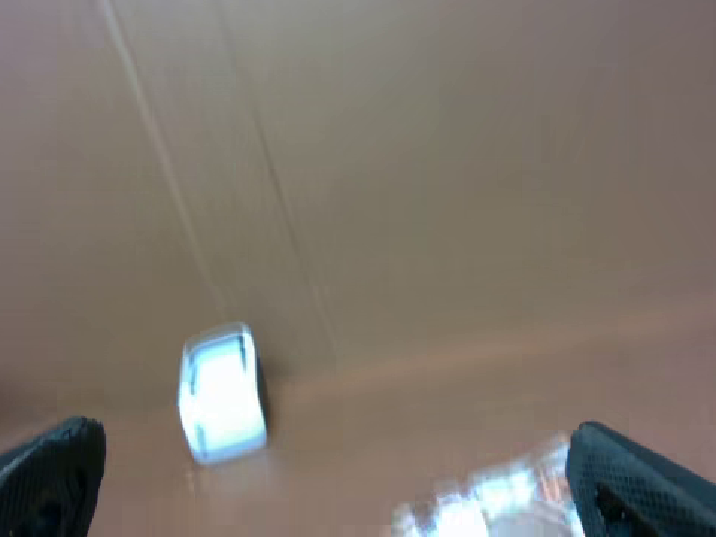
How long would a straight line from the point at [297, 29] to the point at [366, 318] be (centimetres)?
approximately 36.5 cm
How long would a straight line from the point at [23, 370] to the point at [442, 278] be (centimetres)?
approximately 68.5 cm
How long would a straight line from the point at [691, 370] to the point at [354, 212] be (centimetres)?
approximately 38.1 cm
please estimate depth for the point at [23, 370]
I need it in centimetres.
approximately 76.2 cm
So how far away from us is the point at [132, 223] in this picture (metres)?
approximately 0.655 m
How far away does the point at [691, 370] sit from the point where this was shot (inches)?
approximately 17.3 in
